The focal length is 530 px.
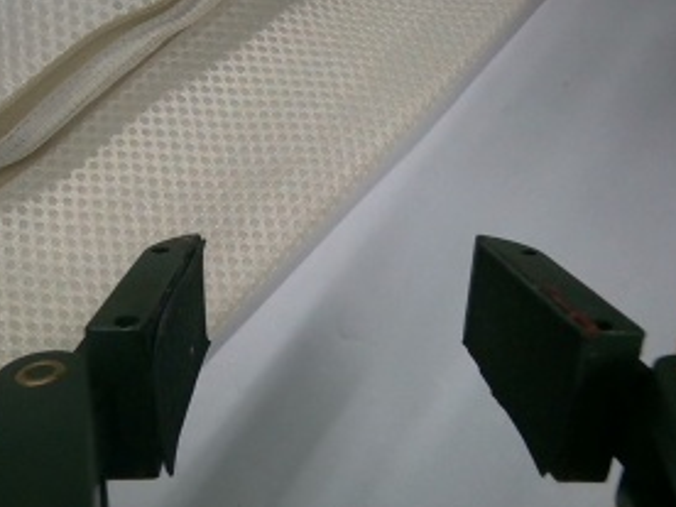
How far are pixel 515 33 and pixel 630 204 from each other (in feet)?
0.250

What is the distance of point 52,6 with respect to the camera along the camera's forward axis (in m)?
0.136

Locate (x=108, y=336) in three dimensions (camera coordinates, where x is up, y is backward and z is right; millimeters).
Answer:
(-11, -67, -30)

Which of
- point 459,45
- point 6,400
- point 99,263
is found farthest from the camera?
point 459,45

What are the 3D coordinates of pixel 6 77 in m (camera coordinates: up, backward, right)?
(0.046, -0.130, -0.086)

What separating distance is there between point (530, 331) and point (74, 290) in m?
0.113

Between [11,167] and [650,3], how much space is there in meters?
0.248

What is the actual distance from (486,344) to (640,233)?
13.0 centimetres

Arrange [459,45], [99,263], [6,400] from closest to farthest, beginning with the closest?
[6,400] → [99,263] → [459,45]

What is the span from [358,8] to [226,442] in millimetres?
147

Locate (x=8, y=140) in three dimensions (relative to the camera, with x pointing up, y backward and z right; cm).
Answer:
(3.0, -13.1, -8.7)

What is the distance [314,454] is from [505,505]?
5.3 centimetres

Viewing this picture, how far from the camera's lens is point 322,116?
0.557 ft

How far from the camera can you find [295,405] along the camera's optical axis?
0.469 ft

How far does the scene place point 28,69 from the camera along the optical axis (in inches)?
5.23

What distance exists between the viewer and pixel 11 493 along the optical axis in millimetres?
47

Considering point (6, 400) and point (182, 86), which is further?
point (182, 86)

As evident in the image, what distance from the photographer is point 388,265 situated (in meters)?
0.163

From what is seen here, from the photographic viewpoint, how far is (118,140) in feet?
0.494

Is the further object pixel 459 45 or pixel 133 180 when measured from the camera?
pixel 459 45

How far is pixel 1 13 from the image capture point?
0.422 feet

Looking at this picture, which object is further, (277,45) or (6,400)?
(277,45)

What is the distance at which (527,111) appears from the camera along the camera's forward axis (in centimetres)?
19.6
